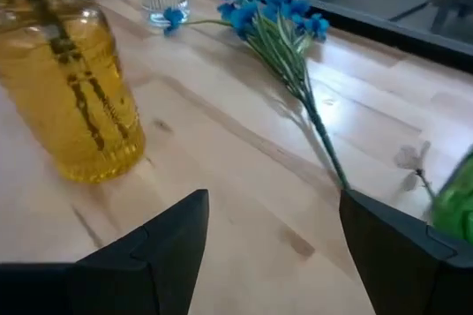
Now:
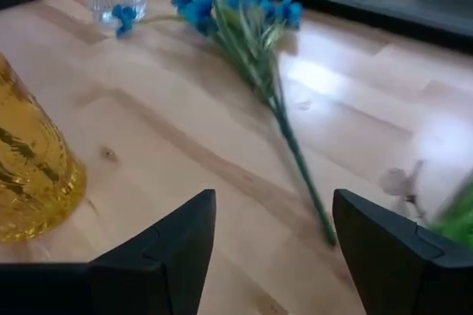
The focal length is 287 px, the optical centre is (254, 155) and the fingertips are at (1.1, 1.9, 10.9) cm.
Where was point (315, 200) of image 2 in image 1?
[339, 172]
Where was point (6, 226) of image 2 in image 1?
[85, 168]
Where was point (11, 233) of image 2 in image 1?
[87, 174]
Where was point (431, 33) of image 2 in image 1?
[440, 53]
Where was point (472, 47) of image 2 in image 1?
out of view
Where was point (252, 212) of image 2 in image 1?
[284, 176]
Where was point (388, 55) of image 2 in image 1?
[402, 68]
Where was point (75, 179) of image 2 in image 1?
[139, 140]
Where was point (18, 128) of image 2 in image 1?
[111, 91]
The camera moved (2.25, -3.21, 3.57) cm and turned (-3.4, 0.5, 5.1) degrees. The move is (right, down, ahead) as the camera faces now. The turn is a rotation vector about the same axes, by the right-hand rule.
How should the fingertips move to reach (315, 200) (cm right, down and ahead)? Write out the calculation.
Same point in image 1: (339, 172)
Lens distortion: small
Without the rotation = (339, 172) rotated by (3.4, -0.5, -5.1) degrees = (337, 147)
Parallax in y = 147 - 200 = -53 px
Pixels from centre = 147 - 155 = -8 px
Depth = (focal length * move down - pixels from centre * move ahead) / parallax = (287 * (-3.21) - (-8) * 3.57) / (-53) = (-921.27 - (-28.56)) / (-53) = -892.71 / (-53) = 16.8 cm
Right of the camera = (x - centre x) * depth / focal length = (315 - 254) * 16.8 / 287 = 3.6 cm
Down from the camera = (y - centre y) * depth / focal length = (200 - 155) * 16.8 / 287 = 2.6 cm
Offset = (right, down, depth) - fingertips = (3.6, 2.6, 16.8) - (1.1, 1.9, 10.9) = (2.5, 0.7, 5.9) cm
If I closed now, would that point be between the fingertips? no
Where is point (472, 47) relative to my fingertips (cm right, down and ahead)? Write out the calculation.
Same point in image 1: out of view, so can't triangulate
Estimated depth: about 26.0 cm
Right of the camera: about 20.0 cm
Down from the camera: about -9.9 cm
Offset = (right, down, depth) - fingertips = (20.0, -9.9, 26.0) - (1.1, 1.9, 10.9) = (18.9, -11.8, 15.1) cm
If I closed now, would that point be between the fingertips? no
